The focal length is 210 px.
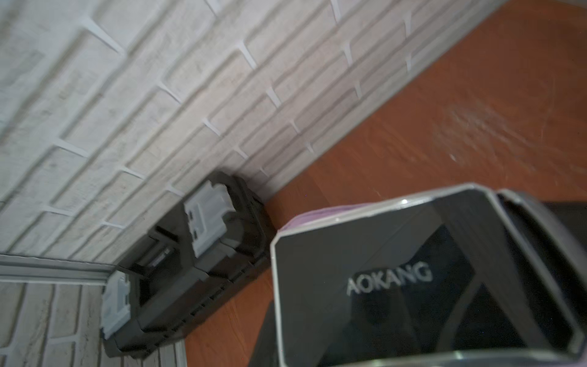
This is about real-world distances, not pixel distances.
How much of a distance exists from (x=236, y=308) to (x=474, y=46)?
84.5 centimetres

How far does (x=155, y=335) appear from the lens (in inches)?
17.63

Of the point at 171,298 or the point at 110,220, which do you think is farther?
the point at 110,220

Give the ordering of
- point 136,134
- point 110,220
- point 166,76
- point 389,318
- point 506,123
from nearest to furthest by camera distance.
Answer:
point 389,318, point 166,76, point 136,134, point 506,123, point 110,220

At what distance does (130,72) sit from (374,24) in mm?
452

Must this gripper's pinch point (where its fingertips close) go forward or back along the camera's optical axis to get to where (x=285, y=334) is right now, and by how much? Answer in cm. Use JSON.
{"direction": "back", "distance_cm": 2.7}

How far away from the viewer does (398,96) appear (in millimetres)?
546

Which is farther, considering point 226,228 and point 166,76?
point 226,228

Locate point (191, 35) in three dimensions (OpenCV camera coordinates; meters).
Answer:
(-0.149, -0.219, 0.313)

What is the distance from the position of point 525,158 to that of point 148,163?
2.344 ft

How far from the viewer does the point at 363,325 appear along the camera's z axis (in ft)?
0.199

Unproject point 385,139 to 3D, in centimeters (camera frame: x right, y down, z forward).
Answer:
(24.2, -11.8, 51.8)

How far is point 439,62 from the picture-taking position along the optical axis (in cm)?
52.5

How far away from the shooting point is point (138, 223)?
51.6 centimetres

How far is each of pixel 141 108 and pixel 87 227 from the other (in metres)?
0.313

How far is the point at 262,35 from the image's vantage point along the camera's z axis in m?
0.352

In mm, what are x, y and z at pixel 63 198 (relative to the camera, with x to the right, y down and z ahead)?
(-437, 16, 399)

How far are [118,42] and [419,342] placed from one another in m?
0.423

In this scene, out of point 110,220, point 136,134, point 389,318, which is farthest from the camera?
point 110,220

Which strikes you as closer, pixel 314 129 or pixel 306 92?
pixel 306 92

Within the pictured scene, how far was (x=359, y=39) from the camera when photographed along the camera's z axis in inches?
16.76

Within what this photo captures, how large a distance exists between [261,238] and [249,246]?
3.4 centimetres

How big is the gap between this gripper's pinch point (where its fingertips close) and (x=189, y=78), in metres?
0.380

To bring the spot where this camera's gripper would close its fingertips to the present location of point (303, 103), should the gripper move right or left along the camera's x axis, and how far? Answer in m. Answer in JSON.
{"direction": "right", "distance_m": 0.032}

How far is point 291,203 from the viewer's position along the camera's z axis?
1.901 ft

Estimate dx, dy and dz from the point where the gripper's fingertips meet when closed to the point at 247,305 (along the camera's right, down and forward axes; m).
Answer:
(-0.104, 0.224, 0.426)

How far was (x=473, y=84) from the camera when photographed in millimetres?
463
